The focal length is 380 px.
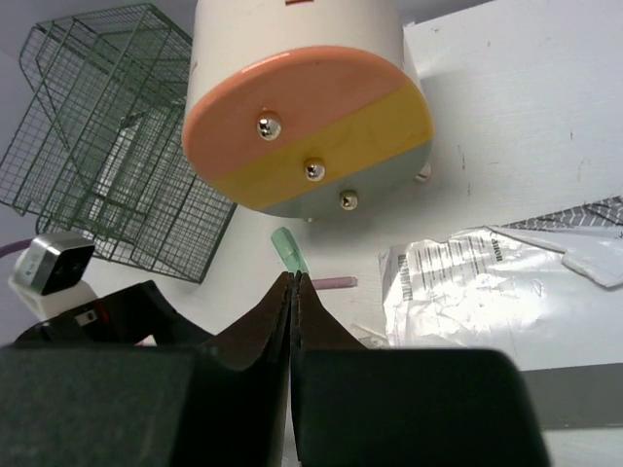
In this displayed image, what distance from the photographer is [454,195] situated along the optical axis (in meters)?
0.430

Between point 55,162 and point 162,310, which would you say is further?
point 55,162

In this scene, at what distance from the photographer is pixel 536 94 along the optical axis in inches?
16.31

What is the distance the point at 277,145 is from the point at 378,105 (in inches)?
3.70

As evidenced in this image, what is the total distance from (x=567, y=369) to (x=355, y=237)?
0.836 ft

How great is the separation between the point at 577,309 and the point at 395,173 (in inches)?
8.26

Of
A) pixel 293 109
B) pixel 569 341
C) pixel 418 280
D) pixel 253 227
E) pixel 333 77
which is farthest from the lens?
pixel 253 227

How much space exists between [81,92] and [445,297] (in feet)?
2.962

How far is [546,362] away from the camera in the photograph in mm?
336

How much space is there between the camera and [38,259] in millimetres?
279

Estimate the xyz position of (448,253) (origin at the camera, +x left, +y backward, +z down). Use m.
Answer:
(-0.145, -0.404, 0.015)

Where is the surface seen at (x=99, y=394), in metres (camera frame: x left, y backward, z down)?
(0.018, -0.031, 0.013)

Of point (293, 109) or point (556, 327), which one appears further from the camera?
point (556, 327)

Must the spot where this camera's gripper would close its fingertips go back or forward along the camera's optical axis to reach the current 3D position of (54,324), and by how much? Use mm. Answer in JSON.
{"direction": "forward", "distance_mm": 101}

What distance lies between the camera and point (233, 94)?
29.1cm

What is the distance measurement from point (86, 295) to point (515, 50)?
52.1 centimetres

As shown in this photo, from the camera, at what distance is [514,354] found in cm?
34.9

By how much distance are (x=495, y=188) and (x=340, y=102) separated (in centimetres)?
21.1

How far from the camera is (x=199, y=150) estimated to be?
0.344m

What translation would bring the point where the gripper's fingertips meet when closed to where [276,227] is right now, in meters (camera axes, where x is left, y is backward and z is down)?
(0.045, -0.409, -0.034)

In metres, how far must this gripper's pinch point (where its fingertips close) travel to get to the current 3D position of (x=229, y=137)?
0.219

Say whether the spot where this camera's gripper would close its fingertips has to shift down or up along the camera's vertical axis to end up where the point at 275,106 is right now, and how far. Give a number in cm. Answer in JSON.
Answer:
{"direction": "up", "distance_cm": 12.2}

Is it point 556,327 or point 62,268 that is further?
point 556,327

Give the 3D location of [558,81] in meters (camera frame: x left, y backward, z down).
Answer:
(-0.266, -0.407, -0.171)

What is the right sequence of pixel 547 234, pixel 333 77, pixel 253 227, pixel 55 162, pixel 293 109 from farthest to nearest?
pixel 55 162 → pixel 253 227 → pixel 547 234 → pixel 293 109 → pixel 333 77

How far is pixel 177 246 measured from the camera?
66.9 cm

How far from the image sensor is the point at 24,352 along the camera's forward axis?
0.034 metres
